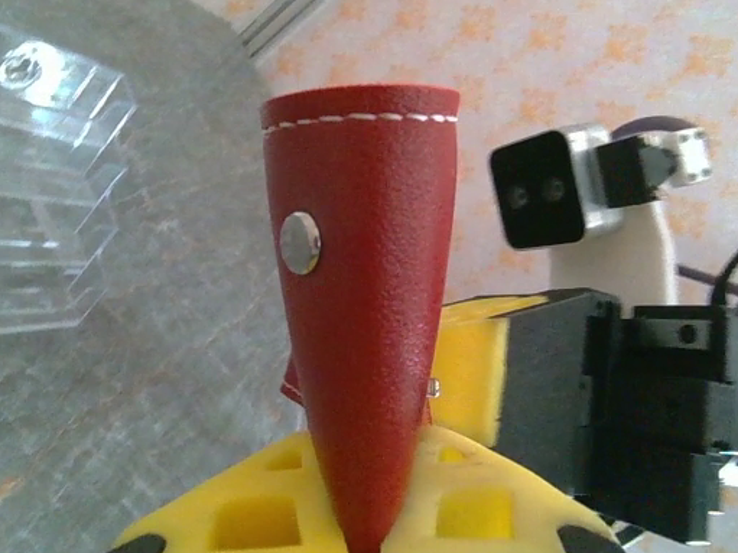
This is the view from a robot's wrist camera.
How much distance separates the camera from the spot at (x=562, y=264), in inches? About 8.7 in.
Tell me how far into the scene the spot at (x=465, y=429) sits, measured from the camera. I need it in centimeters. About 14.8 cm.
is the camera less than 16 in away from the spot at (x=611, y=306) Yes.
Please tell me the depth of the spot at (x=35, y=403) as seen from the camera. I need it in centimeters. About 27.4 cm.
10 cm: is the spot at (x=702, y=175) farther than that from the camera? Yes.
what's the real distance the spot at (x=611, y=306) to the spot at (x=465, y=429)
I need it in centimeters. About 6.8 cm.
